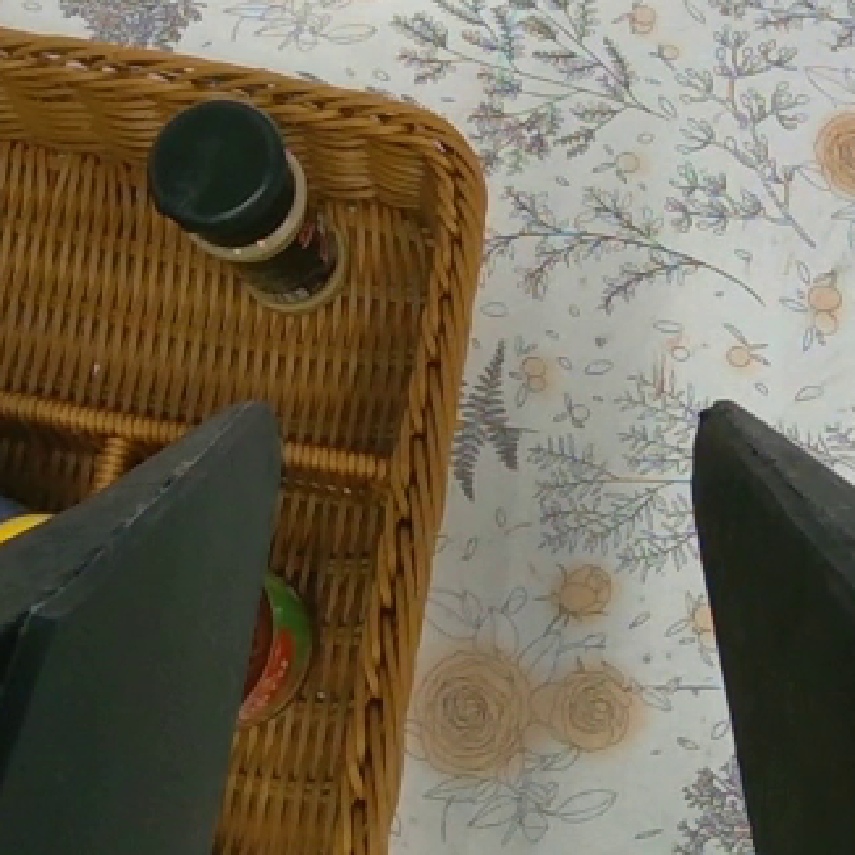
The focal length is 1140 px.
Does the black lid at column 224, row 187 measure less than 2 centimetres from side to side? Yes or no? No
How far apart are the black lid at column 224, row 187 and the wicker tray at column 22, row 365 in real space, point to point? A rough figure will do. My estimate is 15 centimetres.
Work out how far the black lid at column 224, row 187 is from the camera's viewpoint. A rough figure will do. It's about 32 centimetres away.
